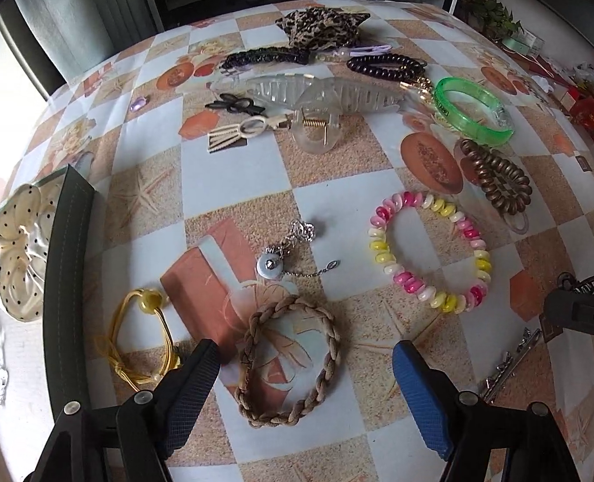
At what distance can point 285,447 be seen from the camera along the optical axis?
97 millimetres

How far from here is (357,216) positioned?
14.2cm

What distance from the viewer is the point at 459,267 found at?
0.127 meters

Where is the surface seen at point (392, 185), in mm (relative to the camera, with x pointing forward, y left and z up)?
(149, -55, 33)

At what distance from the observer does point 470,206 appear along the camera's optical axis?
0.143 meters

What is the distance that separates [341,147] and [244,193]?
0.217 feet

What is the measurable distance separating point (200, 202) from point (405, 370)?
13.6 cm

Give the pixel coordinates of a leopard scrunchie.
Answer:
[319, 26]

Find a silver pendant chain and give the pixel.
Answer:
[269, 265]

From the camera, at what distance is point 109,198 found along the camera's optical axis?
15.8cm

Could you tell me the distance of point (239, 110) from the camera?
17.2cm

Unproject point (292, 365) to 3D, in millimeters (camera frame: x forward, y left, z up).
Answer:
(113, 2, -56)

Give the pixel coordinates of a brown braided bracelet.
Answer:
(289, 362)

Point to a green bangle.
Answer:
[473,107]

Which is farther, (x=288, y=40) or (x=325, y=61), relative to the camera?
(x=288, y=40)

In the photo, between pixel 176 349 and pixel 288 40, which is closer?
pixel 176 349

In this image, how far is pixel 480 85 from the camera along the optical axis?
201 millimetres

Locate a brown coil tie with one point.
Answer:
(499,177)

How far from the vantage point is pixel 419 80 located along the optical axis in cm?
19.0

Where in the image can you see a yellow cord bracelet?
(139, 340)

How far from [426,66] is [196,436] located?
346 millimetres

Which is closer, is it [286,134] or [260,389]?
[260,389]

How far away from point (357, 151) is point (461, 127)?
0.093m
